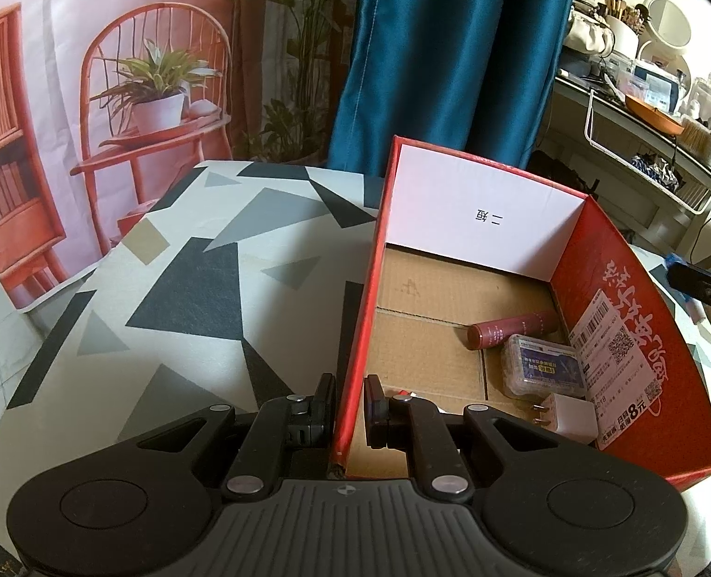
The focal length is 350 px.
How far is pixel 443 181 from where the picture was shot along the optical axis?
280mm

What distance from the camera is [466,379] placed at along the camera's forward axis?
23.7 centimetres

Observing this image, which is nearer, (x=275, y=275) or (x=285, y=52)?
(x=275, y=275)

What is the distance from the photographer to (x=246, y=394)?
0.220 m

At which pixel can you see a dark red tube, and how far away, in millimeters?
(513, 329), 257 millimeters

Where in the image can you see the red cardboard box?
(365, 314)

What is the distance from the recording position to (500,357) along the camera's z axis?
9.64 inches

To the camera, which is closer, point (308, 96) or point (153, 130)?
point (153, 130)

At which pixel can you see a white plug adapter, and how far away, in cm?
[568, 416], 18.8 cm

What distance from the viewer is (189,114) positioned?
2.524ft

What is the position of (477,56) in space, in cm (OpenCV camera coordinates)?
(16.2, -30.6, 36.3)

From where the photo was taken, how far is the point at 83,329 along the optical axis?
0.230m

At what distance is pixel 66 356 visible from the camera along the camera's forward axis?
20.6 centimetres

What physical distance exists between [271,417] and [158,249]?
0.308m

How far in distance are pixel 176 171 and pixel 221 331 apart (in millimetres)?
789

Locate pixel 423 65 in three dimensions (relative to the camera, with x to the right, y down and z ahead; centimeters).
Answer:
(8.9, -28.9, 37.6)

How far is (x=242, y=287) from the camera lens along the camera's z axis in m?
0.296

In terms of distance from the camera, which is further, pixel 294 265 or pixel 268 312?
pixel 294 265

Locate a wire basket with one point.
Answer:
(653, 173)

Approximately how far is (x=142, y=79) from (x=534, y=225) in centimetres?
87.1

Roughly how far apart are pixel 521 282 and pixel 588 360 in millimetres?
121

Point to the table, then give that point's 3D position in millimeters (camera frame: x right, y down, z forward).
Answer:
[191, 283], at (-148, -5, 291)

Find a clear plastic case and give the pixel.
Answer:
(543, 366)
